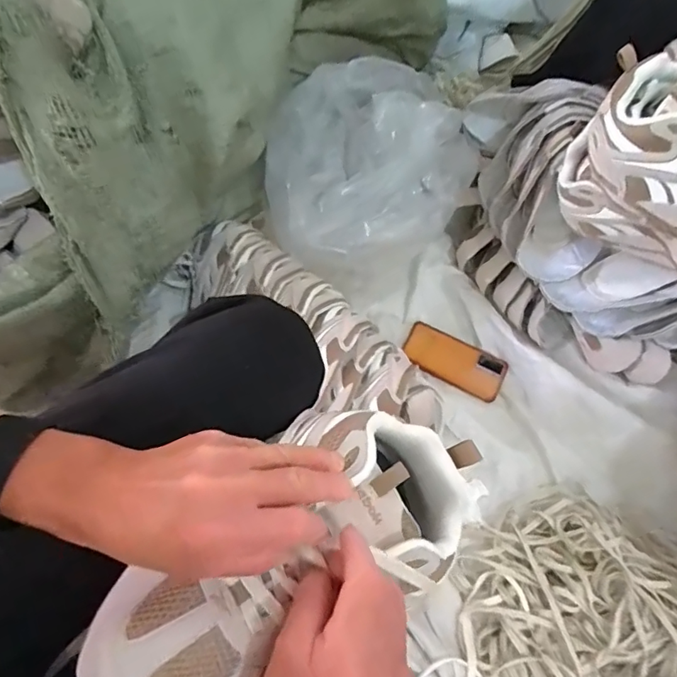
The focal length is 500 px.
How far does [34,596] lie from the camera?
312 millimetres

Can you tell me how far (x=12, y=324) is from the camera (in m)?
0.515

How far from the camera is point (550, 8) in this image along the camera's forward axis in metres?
1.174

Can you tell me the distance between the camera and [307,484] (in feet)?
0.837

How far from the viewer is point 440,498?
1.095 ft

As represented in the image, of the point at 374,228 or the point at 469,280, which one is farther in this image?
the point at 469,280

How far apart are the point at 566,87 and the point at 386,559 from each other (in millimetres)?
781

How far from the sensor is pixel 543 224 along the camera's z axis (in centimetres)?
77.4

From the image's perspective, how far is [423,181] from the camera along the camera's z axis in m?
0.708

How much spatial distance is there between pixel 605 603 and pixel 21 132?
79.5 centimetres

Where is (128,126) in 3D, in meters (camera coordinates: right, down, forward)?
(-0.203, -0.205, 0.483)

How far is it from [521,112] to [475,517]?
25.06 inches

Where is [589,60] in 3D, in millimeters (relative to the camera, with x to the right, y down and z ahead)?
(383, -424, 762)

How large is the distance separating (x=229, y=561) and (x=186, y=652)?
61 mm

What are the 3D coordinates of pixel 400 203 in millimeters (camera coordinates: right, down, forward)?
(85, -184, 681)

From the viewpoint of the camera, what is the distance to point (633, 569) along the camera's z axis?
2.019 ft

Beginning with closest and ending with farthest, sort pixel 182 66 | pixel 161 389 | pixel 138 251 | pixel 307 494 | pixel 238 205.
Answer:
pixel 307 494 < pixel 161 389 < pixel 182 66 < pixel 138 251 < pixel 238 205

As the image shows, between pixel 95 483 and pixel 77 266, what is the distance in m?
0.350

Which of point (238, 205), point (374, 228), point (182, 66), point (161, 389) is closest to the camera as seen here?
point (161, 389)

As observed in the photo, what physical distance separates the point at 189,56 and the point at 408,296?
0.483 m

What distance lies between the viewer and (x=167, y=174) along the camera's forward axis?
0.574 m

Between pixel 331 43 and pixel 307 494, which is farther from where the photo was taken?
pixel 331 43

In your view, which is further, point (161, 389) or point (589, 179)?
point (589, 179)
